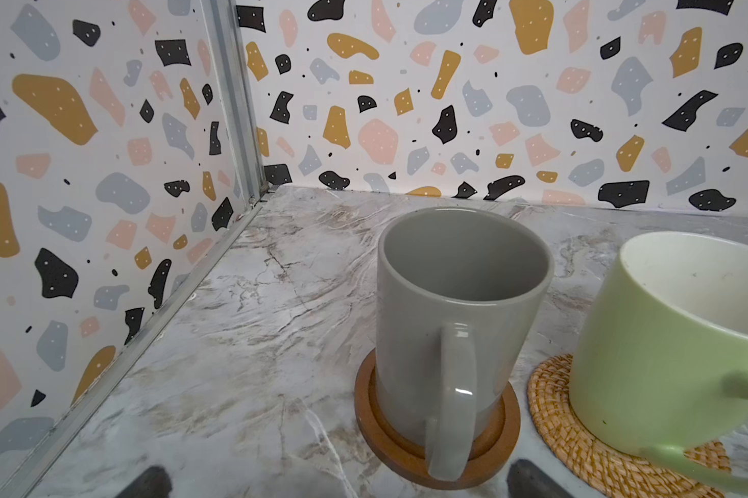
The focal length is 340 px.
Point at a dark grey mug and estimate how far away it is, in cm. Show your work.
Pixel: (463, 265)
Edge pixels: (394, 428), (485, 211)
Size in the image = sqrt((485 - 394)^2 + (428 - 211)^2) = 235 px
Physical size: about 13.1 cm
Depth = focal length * physical size / size in the image = 340 * 13.1 / 235 = 19.0 cm
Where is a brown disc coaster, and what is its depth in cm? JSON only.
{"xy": [395, 449], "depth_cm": 21.0}
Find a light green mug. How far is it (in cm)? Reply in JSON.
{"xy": [708, 330], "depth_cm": 14.1}
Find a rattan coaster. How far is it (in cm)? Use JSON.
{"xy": [636, 483], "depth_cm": 19.7}
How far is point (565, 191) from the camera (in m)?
0.478
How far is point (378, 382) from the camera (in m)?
0.221
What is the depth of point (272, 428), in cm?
23.7
